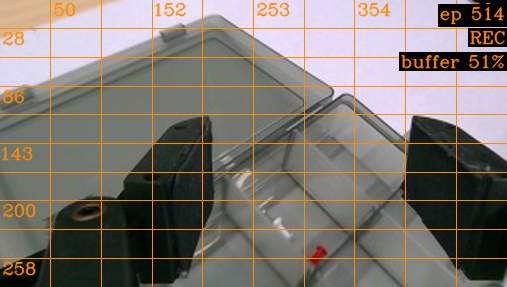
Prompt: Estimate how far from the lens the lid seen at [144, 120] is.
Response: 9.4 inches

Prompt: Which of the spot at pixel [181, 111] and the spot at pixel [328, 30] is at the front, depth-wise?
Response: the spot at pixel [181, 111]

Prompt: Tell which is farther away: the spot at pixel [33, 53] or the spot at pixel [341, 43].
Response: the spot at pixel [341, 43]

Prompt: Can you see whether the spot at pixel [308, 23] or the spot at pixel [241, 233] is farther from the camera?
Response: the spot at pixel [308, 23]

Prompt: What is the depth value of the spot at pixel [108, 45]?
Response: 11.3 inches

